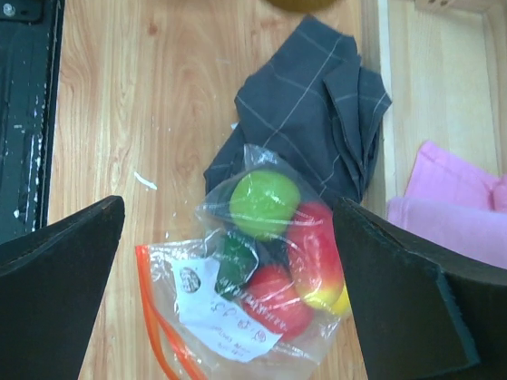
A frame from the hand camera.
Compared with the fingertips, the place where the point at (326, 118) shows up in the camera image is higher.
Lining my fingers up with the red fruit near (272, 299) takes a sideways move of 3.5 cm right.
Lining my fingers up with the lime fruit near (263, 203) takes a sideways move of 2.9 cm right.
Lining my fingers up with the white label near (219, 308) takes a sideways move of 1.5 cm left.
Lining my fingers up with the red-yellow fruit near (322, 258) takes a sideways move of 8.6 cm right.
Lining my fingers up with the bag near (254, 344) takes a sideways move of 1.8 cm right.
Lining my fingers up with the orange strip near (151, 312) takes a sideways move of 8.0 cm left.
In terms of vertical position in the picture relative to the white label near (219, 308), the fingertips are further up.
